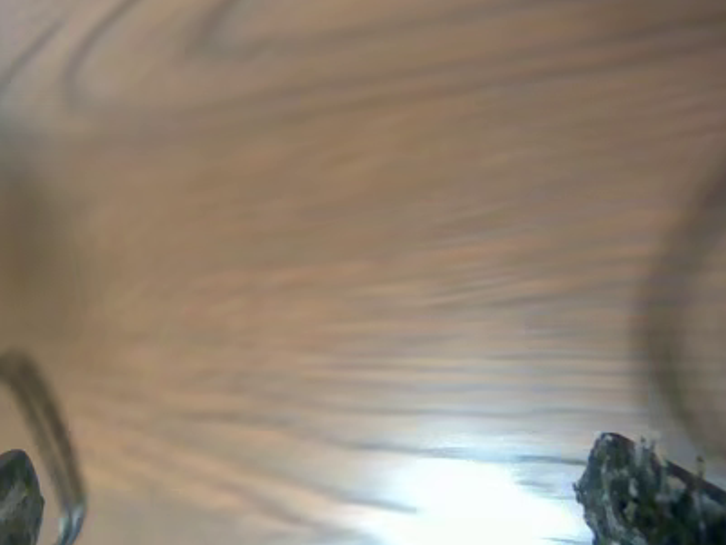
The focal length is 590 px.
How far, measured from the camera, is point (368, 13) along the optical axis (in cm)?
25.3

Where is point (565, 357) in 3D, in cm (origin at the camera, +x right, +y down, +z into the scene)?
(7.4, 3.2, 22.5)

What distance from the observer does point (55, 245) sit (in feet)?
1.159

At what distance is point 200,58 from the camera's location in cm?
29.4

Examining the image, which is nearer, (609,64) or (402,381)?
(609,64)

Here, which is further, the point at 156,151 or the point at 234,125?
the point at 156,151

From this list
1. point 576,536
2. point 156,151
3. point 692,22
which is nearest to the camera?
point 692,22

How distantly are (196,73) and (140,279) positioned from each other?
0.381 ft

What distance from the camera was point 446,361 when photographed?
9.64 inches

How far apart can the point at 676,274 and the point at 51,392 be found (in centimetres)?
35.3

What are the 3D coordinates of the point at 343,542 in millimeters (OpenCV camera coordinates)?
(-10, 126, 270)

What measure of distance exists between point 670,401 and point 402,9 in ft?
0.586

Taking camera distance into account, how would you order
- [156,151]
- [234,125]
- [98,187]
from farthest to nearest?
1. [98,187]
2. [156,151]
3. [234,125]

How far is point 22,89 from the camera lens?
0.360 metres

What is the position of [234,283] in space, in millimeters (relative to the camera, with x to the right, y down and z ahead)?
(-65, 6, 291)

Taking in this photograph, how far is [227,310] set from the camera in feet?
0.965

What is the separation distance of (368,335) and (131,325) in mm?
150

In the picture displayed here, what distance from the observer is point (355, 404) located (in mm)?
264

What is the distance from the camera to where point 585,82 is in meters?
0.218

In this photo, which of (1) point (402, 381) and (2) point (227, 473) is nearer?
(1) point (402, 381)

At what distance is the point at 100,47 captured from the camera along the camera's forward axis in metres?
0.326

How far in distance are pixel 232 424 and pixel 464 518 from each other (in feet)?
0.401
